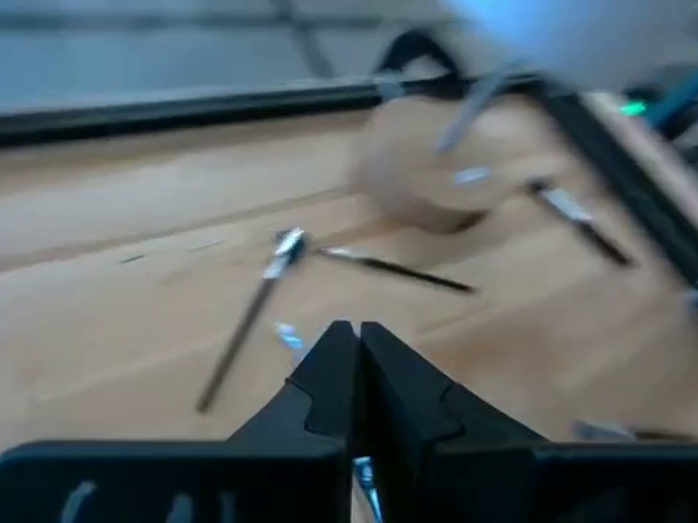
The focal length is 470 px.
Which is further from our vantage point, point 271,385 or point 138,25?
point 138,25

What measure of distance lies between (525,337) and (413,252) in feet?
0.390

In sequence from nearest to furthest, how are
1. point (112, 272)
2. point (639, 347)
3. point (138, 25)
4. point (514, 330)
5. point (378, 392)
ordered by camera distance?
1. point (378, 392)
2. point (112, 272)
3. point (514, 330)
4. point (639, 347)
5. point (138, 25)

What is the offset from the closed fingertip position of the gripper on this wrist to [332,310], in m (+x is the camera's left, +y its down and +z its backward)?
(0.016, 0.016, -0.238)

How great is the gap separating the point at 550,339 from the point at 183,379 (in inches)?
12.06

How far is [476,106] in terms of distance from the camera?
39.8 cm

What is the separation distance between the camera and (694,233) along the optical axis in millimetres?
571

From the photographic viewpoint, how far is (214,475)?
3.4cm

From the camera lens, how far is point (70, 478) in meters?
0.033

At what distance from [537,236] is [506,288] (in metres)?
0.088

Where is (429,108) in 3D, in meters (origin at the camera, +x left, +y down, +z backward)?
(-0.078, -0.151, -0.470)

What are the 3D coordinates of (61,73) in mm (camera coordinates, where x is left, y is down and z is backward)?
(914, -600, -1434)

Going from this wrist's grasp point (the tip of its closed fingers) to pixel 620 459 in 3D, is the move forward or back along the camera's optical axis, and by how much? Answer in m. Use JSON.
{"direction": "back", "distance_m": 0.074}

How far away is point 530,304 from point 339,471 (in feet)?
1.402

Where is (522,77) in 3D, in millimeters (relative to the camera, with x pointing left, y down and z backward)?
(-220, -235, -614)

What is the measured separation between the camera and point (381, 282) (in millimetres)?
378

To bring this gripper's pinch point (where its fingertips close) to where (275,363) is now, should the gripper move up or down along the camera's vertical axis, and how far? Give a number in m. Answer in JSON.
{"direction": "down", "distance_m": 0.048}

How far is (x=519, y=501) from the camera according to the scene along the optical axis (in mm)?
41

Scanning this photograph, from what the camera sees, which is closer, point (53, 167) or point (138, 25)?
point (53, 167)

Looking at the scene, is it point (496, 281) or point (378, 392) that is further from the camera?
point (496, 281)

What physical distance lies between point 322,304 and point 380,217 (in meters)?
0.108

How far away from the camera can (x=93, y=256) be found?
0.298 meters

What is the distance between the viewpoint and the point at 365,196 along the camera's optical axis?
1.378 ft

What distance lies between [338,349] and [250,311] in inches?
9.56

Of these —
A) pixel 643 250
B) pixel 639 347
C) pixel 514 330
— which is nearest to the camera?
pixel 514 330

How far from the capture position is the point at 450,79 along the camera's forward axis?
0.529 meters

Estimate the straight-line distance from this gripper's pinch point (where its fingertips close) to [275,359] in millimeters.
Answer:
213
